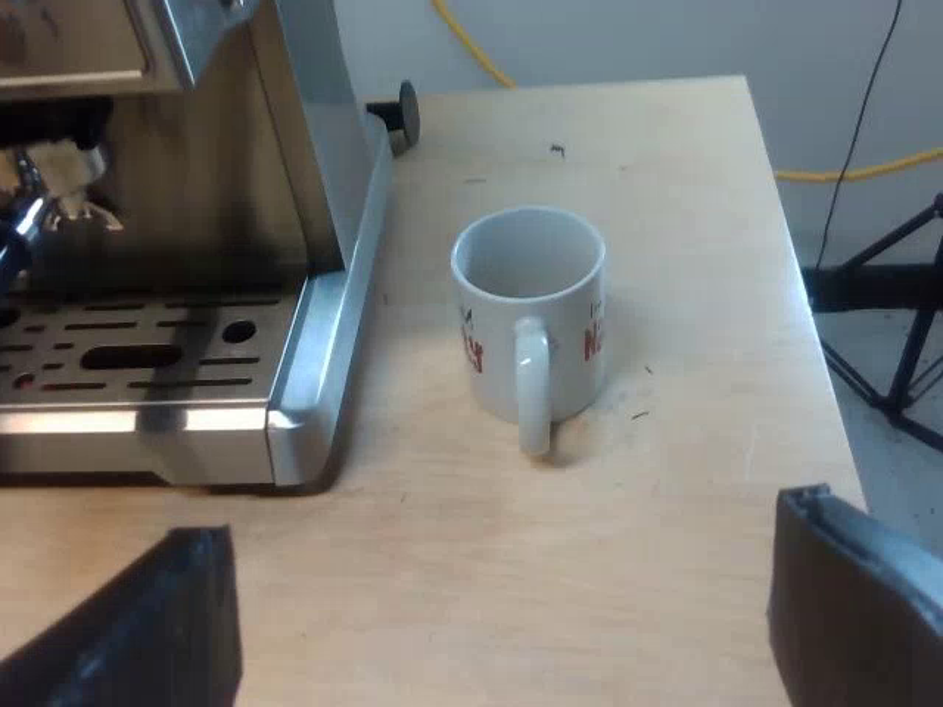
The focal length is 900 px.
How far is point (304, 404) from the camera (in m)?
0.461
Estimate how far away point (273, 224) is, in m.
0.518
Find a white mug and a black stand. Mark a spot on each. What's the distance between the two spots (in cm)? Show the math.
White mug: pixel (529, 324), depth ~ 44.7 cm
Black stand: pixel (920, 336), depth ~ 134.5 cm
Gap in the image plane ~ 62.3 cm
Depth gap = 134.5 - 44.7 = 89.8 cm
Total distance = sqrt(gap in the image plane**2 + depth gap**2) = sqrt(62.3**2 + 89.8**2) = 109.3 cm
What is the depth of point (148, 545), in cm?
47.3
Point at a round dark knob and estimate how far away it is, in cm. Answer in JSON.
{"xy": [401, 115], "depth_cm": 69.9}
